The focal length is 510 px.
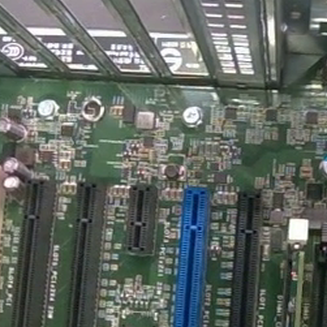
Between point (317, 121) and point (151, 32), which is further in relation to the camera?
point (317, 121)

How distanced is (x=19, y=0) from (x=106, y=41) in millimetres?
31

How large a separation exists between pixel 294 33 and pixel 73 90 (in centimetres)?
9.2

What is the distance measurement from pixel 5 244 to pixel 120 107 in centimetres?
7.1

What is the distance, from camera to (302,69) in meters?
0.202

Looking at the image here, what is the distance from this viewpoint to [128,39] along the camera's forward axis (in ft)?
0.588

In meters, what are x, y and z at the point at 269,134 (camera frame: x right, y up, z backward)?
(0.042, 0.011, -0.201)

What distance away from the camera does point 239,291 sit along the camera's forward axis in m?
0.190

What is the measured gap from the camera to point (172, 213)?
20.4 cm

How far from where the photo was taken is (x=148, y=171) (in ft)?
0.686

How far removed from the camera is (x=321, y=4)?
0.174 metres

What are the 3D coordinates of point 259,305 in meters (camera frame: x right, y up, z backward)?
(0.036, -0.054, -0.189)

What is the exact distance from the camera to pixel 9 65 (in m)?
0.220

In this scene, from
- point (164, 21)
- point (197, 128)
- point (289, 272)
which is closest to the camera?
point (164, 21)

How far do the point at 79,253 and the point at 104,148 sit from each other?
42 mm

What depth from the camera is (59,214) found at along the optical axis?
0.213 meters

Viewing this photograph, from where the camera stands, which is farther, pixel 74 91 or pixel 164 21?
pixel 74 91

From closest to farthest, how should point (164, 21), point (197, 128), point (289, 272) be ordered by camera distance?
point (164, 21)
point (289, 272)
point (197, 128)

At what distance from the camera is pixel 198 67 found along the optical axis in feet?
0.638

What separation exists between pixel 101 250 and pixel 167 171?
0.040m

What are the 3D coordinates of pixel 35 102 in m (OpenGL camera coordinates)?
(-0.050, 0.024, -0.225)

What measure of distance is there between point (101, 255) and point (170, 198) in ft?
0.114
